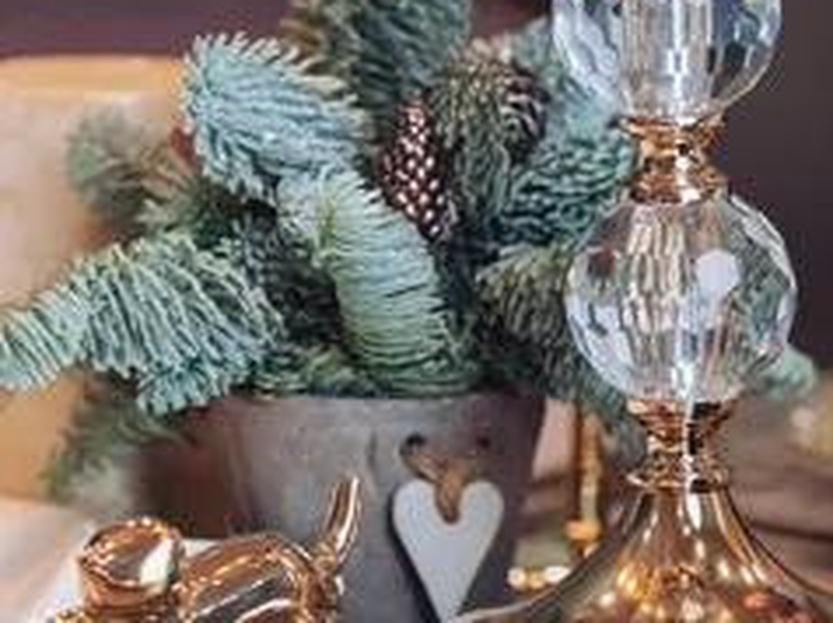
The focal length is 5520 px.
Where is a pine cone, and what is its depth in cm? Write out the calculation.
Position in the image: (418, 176)
Edge pixels: (404, 110), (432, 243)
Size in the image = sqrt((432 - 404)**2 + (243 - 110)**2) = 136 px
Real size ~ 3.5 cm
Depth = focal length * real size / size in the image = 5520 * 3.5 / 136 = 142.1 cm
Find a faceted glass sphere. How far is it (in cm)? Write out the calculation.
Position in the image: (684, 299)
Edge pixels: (568, 316), (796, 285)
Size in the image = sqrt((796 - 568)**2 + (316 - 285)**2) = 230 px
Real size ~ 5.7 cm
Depth = focal length * real size / size in the image = 5520 * 5.7 / 230 = 136.8 cm
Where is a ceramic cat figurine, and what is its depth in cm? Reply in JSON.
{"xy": [204, 593], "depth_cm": 132.1}
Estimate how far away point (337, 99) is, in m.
1.453
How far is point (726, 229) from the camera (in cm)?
137.3
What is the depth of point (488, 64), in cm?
144.5
